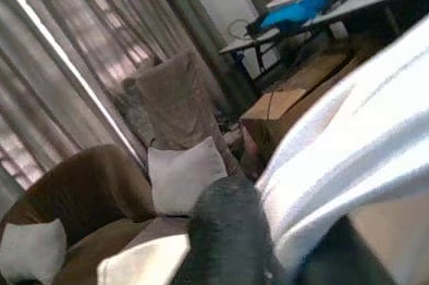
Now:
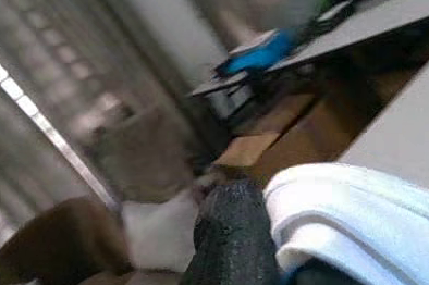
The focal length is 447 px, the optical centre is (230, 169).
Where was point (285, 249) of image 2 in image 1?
on the gripper
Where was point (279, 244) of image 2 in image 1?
on the gripper
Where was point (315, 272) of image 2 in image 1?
on the gripper
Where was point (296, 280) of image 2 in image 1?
on the gripper
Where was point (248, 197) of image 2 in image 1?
on the gripper
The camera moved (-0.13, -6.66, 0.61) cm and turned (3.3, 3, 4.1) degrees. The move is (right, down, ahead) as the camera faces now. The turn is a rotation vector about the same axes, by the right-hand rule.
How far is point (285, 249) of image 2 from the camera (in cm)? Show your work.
Same point in image 1: it moves with the camera, so can't triangulate
Estimated depth ≈ 6.8 cm
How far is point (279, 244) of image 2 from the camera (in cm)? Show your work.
Same point in image 1: it moves with the camera, so can't triangulate
Estimated depth ≈ 7.2 cm
